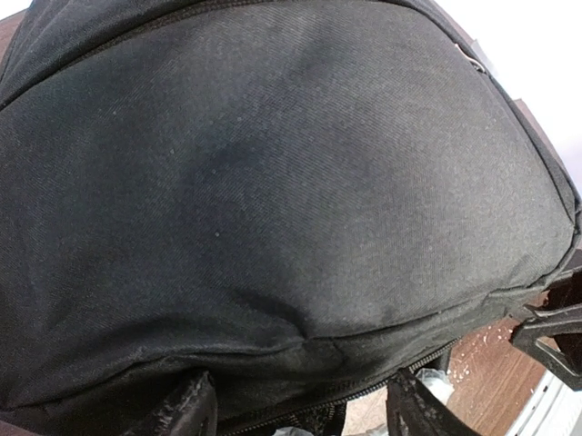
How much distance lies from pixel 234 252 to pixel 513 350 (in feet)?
1.057

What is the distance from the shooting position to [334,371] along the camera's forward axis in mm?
93

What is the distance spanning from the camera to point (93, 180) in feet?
0.238

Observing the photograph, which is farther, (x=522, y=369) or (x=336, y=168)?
(x=522, y=369)

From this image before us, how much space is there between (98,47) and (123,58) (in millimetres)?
12

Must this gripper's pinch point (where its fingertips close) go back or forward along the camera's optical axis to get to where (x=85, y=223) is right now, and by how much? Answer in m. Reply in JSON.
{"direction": "back", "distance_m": 0.021}

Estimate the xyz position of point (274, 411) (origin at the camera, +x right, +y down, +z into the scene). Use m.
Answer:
(-0.008, 0.063, 0.091)

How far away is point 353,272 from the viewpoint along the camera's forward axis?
81 millimetres

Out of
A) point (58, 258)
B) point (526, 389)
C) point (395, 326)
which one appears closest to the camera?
point (58, 258)

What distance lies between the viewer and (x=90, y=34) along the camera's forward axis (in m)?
0.069

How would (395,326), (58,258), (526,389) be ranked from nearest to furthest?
(58,258) → (395,326) → (526,389)

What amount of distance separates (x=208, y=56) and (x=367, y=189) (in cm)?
6.0

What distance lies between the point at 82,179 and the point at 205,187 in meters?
0.038

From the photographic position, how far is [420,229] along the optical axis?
0.277ft

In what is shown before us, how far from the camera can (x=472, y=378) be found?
0.738 ft

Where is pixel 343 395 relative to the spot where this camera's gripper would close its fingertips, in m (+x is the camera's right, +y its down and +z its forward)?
(0.015, 0.007, 0.003)

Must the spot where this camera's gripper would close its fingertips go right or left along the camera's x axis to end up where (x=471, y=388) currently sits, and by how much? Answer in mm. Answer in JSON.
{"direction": "right", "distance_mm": 156}

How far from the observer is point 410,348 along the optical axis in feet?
0.328

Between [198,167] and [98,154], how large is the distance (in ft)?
0.102

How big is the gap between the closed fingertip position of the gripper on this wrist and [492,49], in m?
0.524

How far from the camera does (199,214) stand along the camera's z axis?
78 millimetres

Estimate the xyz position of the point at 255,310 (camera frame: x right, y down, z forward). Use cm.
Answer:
(-1.2, 2.3, 8.0)

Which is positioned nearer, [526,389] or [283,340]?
[283,340]

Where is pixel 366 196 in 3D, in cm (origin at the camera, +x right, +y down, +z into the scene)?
(1.8, -0.8, 8.1)

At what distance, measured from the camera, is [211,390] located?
0.266 ft

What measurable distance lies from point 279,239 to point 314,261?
0.011m
